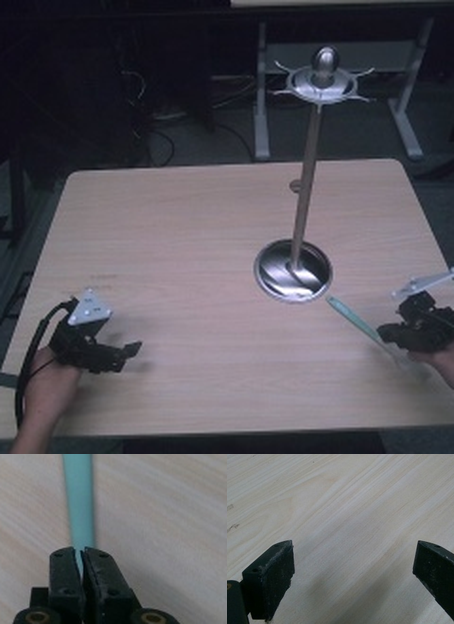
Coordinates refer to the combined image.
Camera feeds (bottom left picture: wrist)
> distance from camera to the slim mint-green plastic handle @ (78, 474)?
14.9 cm
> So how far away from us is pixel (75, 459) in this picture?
15.1 cm
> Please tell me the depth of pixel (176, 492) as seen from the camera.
15.7 cm
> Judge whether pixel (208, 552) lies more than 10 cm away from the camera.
yes
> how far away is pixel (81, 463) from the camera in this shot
15.0 cm
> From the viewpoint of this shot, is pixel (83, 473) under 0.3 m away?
yes
